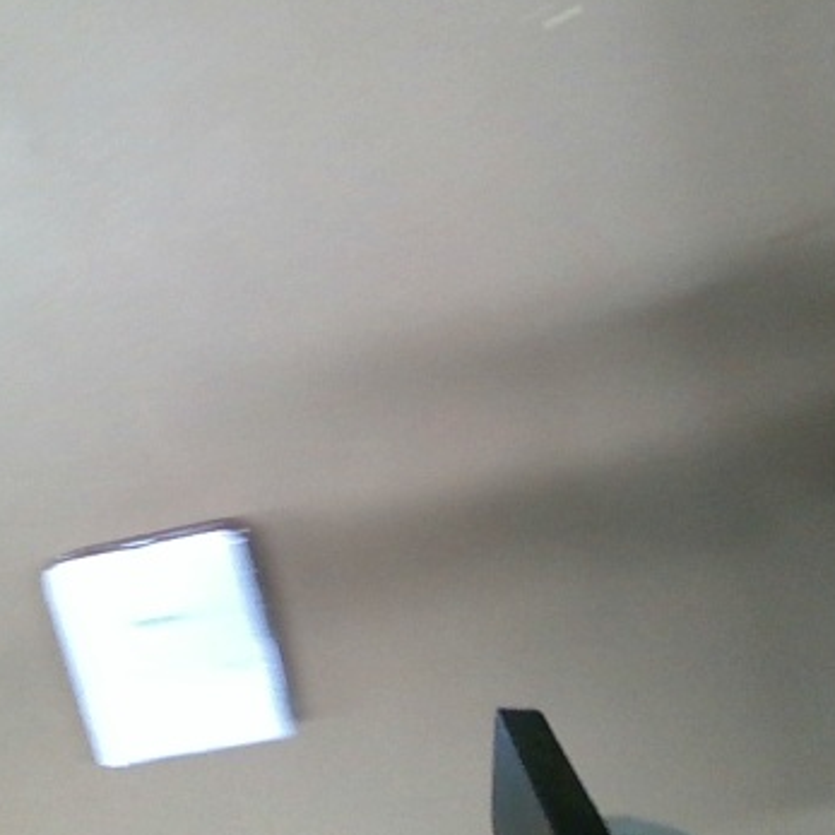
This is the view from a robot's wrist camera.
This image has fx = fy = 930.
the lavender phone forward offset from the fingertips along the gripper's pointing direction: 19.1 cm.
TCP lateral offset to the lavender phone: Left: 3.4 cm.
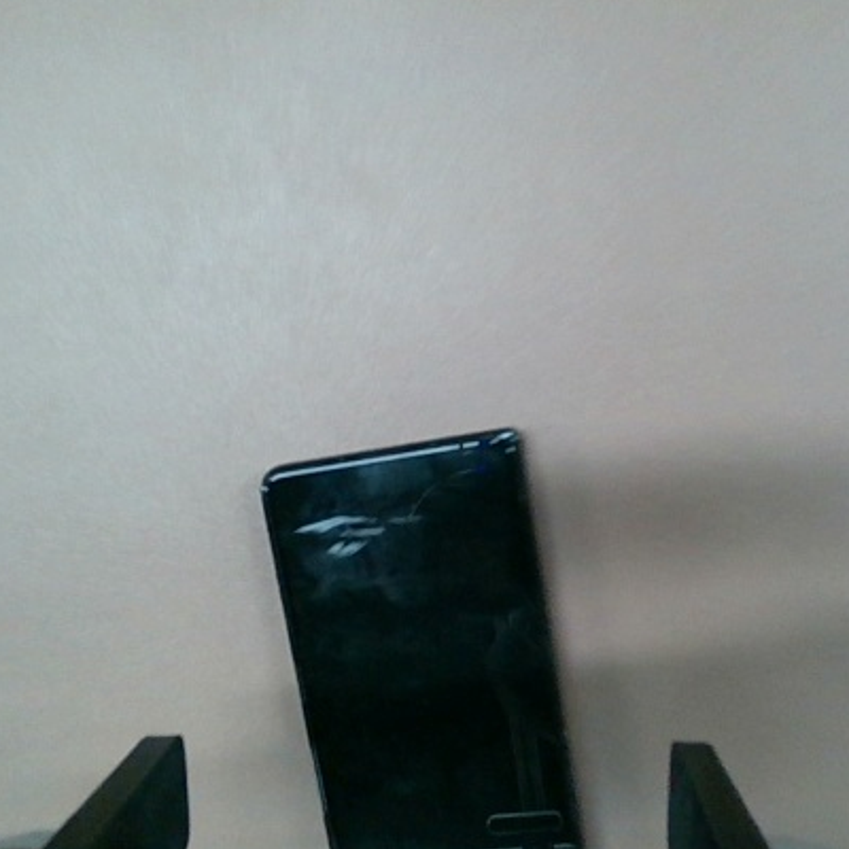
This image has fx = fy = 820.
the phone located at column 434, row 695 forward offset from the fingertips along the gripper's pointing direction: 6.9 cm.
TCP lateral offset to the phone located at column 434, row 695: Left: 0.4 cm.
